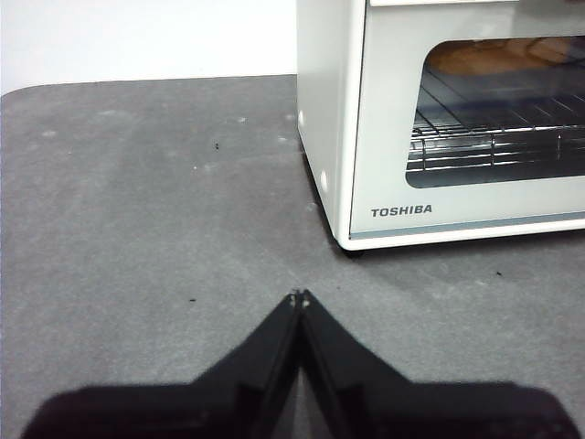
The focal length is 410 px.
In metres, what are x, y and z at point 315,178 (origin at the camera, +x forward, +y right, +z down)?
(0.341, 0.014, -0.034)

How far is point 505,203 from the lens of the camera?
28.0 cm

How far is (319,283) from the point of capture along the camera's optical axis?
0.944 ft

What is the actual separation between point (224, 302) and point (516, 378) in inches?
7.00

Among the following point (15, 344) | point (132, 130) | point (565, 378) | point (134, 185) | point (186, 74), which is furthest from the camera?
point (186, 74)

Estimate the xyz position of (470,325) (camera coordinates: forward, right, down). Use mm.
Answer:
(257, 105, 65)

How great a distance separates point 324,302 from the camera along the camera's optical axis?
0.27 m

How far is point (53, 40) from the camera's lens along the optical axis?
0.62 meters

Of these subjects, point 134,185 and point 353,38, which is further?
point 134,185

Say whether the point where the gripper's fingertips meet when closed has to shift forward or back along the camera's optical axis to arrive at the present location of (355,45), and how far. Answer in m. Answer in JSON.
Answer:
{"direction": "forward", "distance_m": 0.080}

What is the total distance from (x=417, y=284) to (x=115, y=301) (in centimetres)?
20.4

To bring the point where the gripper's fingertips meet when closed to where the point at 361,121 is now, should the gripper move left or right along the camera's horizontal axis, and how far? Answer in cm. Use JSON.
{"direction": "right", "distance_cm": 3.3}

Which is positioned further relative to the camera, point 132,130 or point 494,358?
point 132,130

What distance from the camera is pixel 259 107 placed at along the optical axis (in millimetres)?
568

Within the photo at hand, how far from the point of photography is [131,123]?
1.731ft

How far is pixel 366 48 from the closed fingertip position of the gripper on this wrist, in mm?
144

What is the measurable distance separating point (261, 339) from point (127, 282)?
0.741ft

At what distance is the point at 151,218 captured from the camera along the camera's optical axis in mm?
355

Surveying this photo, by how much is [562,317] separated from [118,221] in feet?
1.10

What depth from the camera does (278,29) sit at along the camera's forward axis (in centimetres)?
65.6

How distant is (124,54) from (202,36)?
0.408 ft

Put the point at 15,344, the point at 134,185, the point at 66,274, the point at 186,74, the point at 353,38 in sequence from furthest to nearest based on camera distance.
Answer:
the point at 186,74 > the point at 134,185 > the point at 66,274 > the point at 15,344 > the point at 353,38

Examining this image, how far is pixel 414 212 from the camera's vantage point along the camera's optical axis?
0.895ft

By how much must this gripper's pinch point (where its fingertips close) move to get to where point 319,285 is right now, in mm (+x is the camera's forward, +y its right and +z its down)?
(164, 13, 16)

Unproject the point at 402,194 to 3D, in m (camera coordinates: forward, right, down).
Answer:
(0.262, 0.065, -0.016)

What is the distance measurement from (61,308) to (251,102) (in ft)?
1.30

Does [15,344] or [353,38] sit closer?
[353,38]
